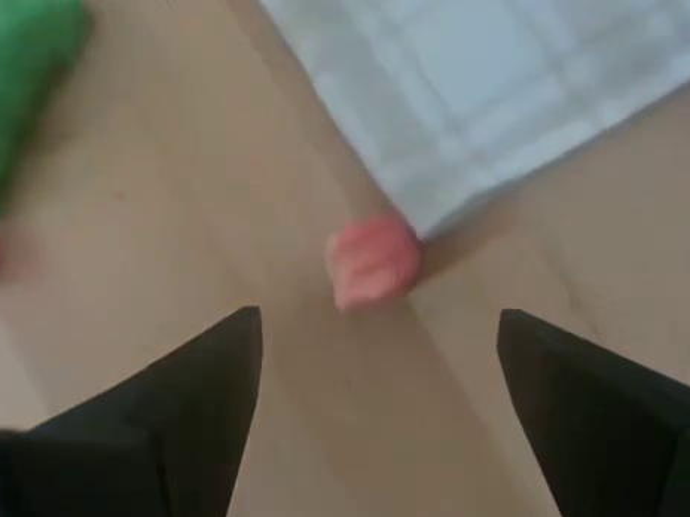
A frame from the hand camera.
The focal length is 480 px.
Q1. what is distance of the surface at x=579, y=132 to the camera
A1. 141 millimeters

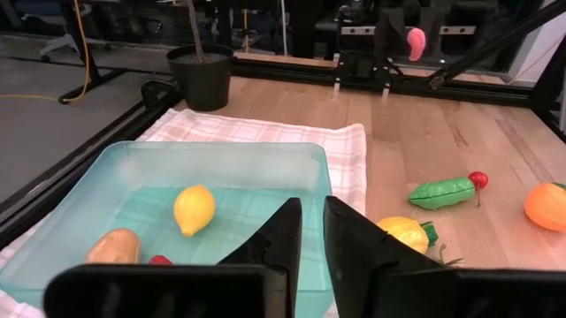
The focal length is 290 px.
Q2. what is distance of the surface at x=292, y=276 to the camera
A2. 72 millimeters

